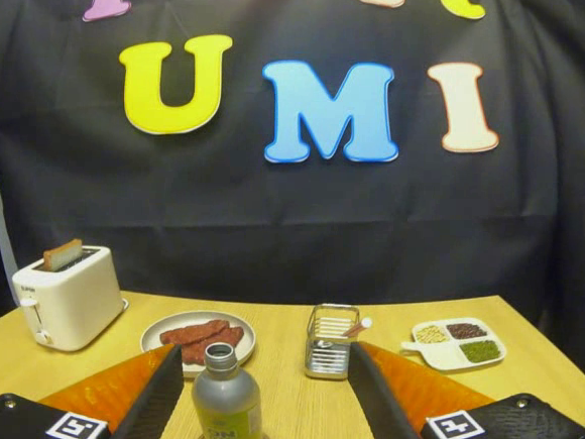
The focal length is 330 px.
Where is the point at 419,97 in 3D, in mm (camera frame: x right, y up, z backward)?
(320, 347, -732)

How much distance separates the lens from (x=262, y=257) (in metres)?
0.81

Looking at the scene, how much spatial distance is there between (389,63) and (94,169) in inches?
34.20

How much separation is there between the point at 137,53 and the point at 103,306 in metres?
0.78

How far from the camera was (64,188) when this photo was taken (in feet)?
2.71

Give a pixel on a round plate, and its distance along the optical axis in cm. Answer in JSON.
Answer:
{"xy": [198, 330], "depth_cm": 53.3}

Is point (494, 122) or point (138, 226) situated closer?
point (494, 122)

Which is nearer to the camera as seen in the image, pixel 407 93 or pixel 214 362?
pixel 214 362

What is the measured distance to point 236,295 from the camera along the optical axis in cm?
83.3

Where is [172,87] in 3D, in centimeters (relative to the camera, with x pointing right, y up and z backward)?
(-31.3, 40.7, -77.6)

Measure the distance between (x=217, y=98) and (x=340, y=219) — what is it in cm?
46.4

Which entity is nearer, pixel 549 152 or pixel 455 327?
pixel 455 327

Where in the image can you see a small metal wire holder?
(330,341)

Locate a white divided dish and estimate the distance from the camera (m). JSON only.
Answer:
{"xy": [456, 343], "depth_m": 0.471}

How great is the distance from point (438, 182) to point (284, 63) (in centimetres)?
50.6

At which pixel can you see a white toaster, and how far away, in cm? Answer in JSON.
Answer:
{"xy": [68, 299], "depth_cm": 46.2}

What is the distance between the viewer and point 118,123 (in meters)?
0.79

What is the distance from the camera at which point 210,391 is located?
0.747ft

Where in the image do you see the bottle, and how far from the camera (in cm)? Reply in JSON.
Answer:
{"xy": [226, 408], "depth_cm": 22.2}

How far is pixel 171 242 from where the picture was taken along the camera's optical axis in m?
0.83

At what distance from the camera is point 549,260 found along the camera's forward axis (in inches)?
25.88

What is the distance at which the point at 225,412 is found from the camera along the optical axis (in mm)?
222
